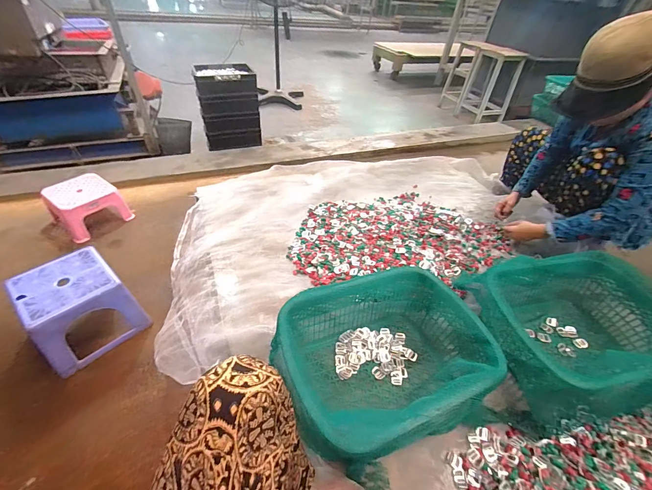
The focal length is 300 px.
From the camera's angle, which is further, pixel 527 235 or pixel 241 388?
pixel 527 235

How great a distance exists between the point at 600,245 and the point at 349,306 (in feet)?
3.381

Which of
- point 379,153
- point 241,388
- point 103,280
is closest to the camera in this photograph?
point 241,388

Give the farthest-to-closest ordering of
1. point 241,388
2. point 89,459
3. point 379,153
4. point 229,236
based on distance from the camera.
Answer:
1. point 379,153
2. point 229,236
3. point 89,459
4. point 241,388

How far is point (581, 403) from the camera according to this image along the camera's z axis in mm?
734

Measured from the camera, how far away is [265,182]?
4.567ft

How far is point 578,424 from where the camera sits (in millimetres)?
722

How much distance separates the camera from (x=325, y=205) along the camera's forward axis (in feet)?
4.386

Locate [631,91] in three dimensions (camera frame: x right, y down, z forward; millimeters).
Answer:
(803, -403, 797)

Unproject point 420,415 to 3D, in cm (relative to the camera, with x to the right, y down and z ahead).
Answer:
(16.9, 30.3, 54.0)

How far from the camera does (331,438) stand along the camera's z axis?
50.8 cm

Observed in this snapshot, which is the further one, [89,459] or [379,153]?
[379,153]

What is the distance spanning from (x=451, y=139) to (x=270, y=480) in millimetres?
2359

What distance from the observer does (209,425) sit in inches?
12.09

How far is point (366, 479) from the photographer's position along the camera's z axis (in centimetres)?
60.5

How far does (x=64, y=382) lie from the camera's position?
836 mm

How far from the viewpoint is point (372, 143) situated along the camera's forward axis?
7.030ft

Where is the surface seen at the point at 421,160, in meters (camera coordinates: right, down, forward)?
(0.518, -0.460, 1.651)

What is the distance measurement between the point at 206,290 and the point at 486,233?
110.2cm

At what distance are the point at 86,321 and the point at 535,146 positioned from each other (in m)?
1.838

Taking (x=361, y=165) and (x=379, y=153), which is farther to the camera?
(x=379, y=153)

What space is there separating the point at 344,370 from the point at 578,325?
30.08 inches

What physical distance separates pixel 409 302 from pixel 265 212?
26.52 inches
